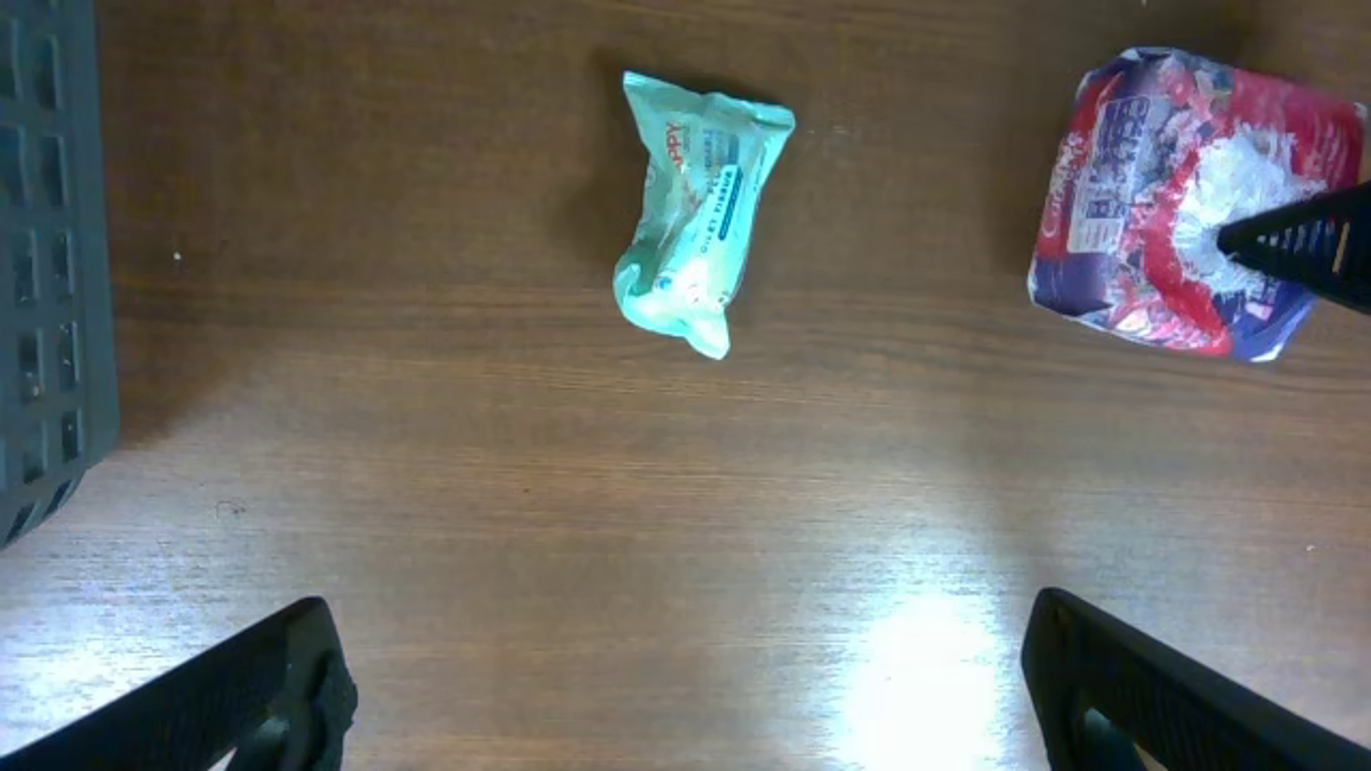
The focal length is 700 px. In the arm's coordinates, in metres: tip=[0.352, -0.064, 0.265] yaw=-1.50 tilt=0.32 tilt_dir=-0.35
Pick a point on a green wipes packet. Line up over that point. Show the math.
Green wipes packet: at (716, 135)
Where the gripper would land: (614, 367)
Offset right in the picture ≈ 0.045 m
Offset up in the picture ≈ 0.110 m
Picture right, in the arm's axes = (cos(yaw), sin(yaw)) = (cos(-1.50), sin(-1.50)) = (0.071, -0.997)
Picture up, in the arm's axes = (-sin(yaw), cos(yaw)) = (0.997, 0.071)
Move = offset right × picture right + offset up × picture up = 0.045 × (0.071, -0.997) + 0.110 × (0.997, 0.071) = (0.113, -0.037) m
Target = tip + move = (0.352, -0.064) + (0.113, -0.037) = (0.465, -0.101) m
Distance to move = √(0.113² + (-0.037)²) = 0.119 m
Lined up before moving (within 0.02 m)? 0.119 ≥ 0.02, so no
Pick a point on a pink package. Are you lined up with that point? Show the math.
Pink package: at (1202, 142)
Where the gripper would land: (614, 367)
Offset right in the picture ≈ 0.275 m
Offset up in the picture ≈ 0.113 m
Picture right, in the arm's axes = (cos(yaw), sin(yaw)) = (cos(-1.50), sin(-1.50)) = (0.071, -0.997)
Picture up, in the arm's axes = (-sin(yaw), cos(yaw)) = (0.997, 0.071)
Move = offset right × picture right + offset up × picture up = 0.275 × (0.071, -0.997) + 0.113 × (0.997, 0.071) = (0.132, -0.266) m
Target = tip + move = (0.352, -0.064) + (0.132, -0.266) = (0.484, -0.330) m
Distance to move = √(0.132² + (-0.266)²) = 0.297 m
Lined up (within 0.02 m)? 0.297 ≥ 0.02, so no
